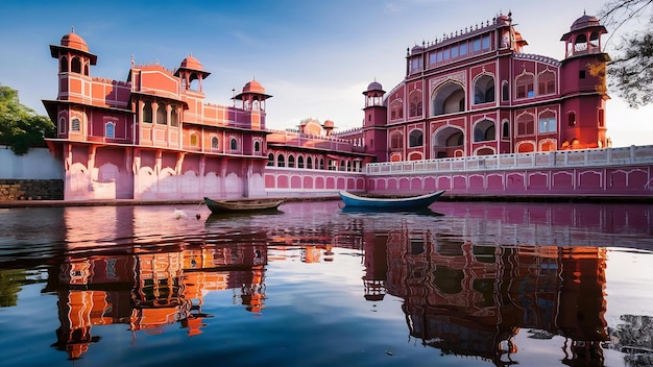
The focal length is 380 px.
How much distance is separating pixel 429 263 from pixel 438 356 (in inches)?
125

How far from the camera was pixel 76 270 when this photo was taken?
16.4ft

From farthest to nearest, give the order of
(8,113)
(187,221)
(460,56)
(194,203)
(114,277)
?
(460,56) → (8,113) → (194,203) → (187,221) → (114,277)

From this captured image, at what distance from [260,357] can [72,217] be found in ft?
49.0

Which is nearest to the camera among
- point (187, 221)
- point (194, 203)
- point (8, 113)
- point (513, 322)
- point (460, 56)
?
point (513, 322)

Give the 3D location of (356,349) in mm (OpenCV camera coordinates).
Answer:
(201, 1127, 2582)

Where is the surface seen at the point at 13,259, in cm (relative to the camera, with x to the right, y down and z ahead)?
(-489, 118, 595)

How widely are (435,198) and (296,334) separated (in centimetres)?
1728

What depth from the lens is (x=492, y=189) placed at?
106ft

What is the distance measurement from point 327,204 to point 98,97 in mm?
17312

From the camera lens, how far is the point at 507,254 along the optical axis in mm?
6246

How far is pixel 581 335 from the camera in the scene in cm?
277

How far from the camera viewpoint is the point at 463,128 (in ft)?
123

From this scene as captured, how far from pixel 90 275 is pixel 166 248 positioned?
2.21 meters

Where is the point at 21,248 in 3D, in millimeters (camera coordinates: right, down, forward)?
(-5582, 1193, 6977)

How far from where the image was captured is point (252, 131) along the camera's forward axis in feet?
108

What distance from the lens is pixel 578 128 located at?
30562mm

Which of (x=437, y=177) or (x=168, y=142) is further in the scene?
(x=437, y=177)

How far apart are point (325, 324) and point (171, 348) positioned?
3.79 ft

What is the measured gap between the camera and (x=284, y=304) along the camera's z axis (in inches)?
143

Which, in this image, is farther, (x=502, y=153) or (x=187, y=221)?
(x=502, y=153)

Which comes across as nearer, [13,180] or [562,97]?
[13,180]

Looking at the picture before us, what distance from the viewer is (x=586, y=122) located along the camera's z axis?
30328 millimetres
